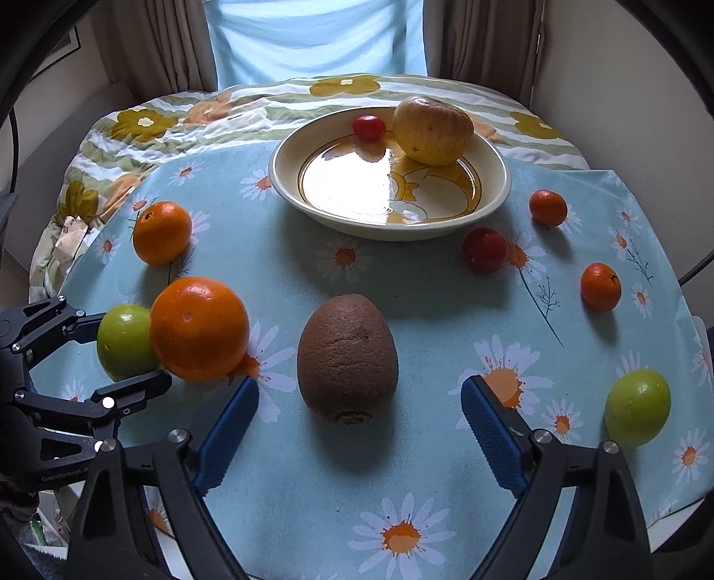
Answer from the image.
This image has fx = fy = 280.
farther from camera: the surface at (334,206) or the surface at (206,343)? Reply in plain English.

Seen from the camera, of the surface at (334,206) and the surface at (206,343) the further one is the surface at (334,206).

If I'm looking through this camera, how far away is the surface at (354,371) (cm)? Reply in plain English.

The scene depth at the surface at (354,371) is 11.4 cm.

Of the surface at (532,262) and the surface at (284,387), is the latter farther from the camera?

no

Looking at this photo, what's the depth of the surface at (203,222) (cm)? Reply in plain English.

The camera's distance to the surface at (203,222) comes out to 21.6 cm.

